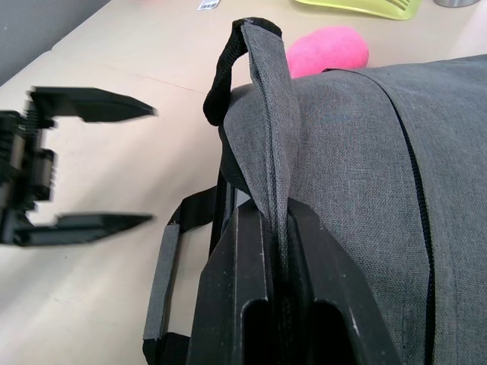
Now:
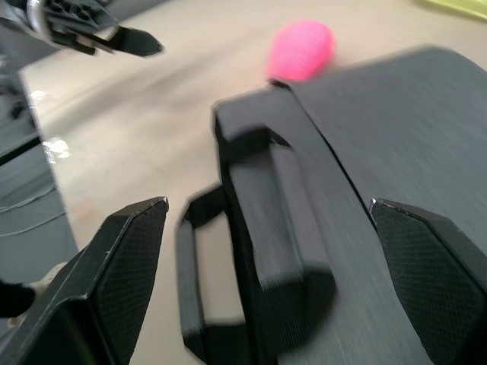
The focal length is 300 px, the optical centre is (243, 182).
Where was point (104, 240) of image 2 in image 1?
on the gripper
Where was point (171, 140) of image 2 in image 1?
[66, 257]
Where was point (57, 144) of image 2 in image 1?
out of view
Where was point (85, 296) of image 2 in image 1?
on the gripper
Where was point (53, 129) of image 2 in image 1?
out of view
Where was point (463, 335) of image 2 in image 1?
on the gripper
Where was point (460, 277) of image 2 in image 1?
on the gripper
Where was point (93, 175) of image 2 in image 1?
out of view
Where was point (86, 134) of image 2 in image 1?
out of view
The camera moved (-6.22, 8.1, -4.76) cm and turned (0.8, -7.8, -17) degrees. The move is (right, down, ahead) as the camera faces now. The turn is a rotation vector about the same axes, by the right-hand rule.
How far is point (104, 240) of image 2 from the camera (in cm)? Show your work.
In image 1: it moves with the camera, so can't triangulate
Depth by eye ≈ 6.8 cm
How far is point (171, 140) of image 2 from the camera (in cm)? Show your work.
In image 1: (66, 257)
Lens distortion: small
Without the rotation = (66, 257) rotated by (-0.8, 7.8, 17) degrees = (103, 210)
Parallax in y = 210 − 140 = 70 px
Pixels from centre = 210 − 182 = 28 px
Depth = (focal length × move down − pixels from centre × move ahead) ÷ parallax = (300 × 8.1 − 28 × (-4.76)) ÷ 70 = (2430 − (-133.28)) ÷ 70 = 2563.28 ÷ 70 = 36.6 cm
